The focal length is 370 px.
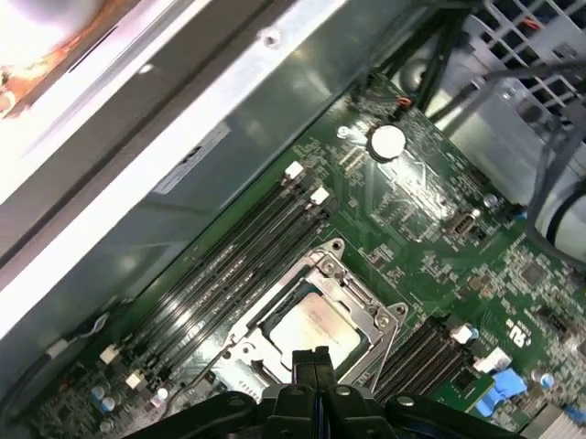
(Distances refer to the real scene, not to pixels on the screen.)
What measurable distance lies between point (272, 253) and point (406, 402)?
127mm

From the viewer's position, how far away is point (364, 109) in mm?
223

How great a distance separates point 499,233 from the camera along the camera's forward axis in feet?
0.736

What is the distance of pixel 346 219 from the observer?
0.222 m

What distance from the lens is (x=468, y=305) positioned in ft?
0.732

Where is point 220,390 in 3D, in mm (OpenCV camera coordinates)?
(-43, 101, 218)

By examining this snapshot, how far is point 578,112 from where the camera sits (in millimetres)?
167

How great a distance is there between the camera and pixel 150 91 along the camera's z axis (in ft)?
0.231

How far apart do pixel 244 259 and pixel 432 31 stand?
0.193 meters

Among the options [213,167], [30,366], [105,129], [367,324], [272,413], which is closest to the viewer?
[105,129]

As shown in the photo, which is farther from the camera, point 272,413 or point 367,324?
point 367,324

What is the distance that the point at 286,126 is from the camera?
182mm

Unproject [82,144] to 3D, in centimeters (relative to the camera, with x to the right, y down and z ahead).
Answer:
(-4.0, -1.5, 7.0)

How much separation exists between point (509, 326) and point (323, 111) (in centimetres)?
17.7

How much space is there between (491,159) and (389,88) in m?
0.084

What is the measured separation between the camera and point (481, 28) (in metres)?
0.223

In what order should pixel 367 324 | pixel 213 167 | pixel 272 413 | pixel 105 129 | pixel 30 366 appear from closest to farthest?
pixel 105 129 → pixel 272 413 → pixel 213 167 → pixel 30 366 → pixel 367 324

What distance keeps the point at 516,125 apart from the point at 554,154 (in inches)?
2.71

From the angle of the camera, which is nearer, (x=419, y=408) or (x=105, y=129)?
(x=105, y=129)

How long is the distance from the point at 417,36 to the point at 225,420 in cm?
24.8

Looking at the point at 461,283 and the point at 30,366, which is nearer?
the point at 30,366

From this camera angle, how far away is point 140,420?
8.58 inches

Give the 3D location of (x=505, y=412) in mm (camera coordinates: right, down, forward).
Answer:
(133, 118, 223)
